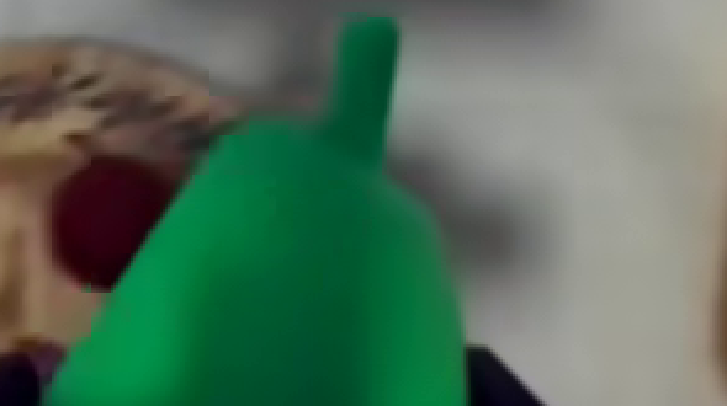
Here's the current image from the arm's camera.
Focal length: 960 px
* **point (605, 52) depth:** 38.1 centimeters
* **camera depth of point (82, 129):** 37.7 centimeters
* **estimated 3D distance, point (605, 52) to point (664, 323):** 11.4 centimeters
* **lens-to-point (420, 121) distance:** 38.3 centimeters
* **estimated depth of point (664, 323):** 38.1 centimeters
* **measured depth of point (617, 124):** 38.1 centimeters
